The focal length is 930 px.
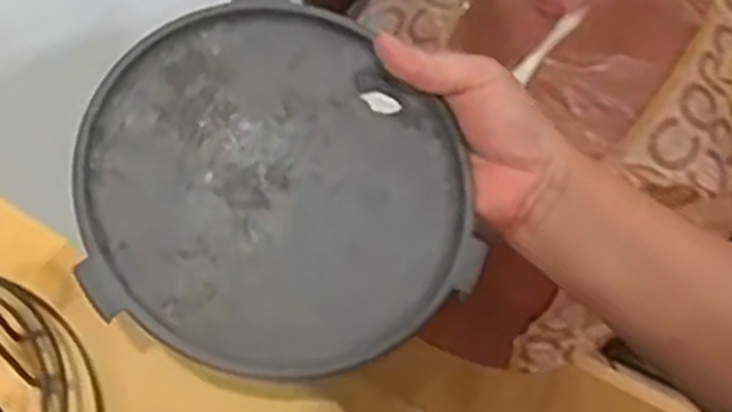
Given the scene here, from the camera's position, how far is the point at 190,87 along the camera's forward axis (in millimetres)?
449

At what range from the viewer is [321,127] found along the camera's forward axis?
45.7 centimetres

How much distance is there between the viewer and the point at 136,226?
0.416m

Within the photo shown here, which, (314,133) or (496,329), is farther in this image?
(496,329)

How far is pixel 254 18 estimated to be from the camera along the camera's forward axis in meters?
0.464

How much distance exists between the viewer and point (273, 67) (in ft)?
1.518

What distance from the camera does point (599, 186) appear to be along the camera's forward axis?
45.6 cm

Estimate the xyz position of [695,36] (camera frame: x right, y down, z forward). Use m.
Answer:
(0.331, -0.171, 0.953)

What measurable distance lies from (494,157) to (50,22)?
0.511m

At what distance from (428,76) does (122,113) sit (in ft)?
0.489

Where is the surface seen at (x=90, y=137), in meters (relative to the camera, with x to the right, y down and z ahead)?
(-0.128, -0.032, 0.423)

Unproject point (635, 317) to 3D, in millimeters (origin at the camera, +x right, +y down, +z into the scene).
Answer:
(128, 53, 453)

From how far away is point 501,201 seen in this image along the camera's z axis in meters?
0.466

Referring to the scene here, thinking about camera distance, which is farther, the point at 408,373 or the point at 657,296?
the point at 408,373

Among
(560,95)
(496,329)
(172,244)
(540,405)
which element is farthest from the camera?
(540,405)

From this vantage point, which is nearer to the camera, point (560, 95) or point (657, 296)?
point (657, 296)

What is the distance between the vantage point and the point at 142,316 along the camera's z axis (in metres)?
0.397

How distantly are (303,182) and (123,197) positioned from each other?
8.6 centimetres

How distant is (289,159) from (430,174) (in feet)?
0.234

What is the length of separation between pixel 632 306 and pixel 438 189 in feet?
0.352

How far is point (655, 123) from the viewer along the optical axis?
87.3 cm

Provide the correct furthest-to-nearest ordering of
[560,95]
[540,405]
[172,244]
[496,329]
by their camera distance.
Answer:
[540,405] → [496,329] → [560,95] → [172,244]

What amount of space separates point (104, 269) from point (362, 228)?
0.121m
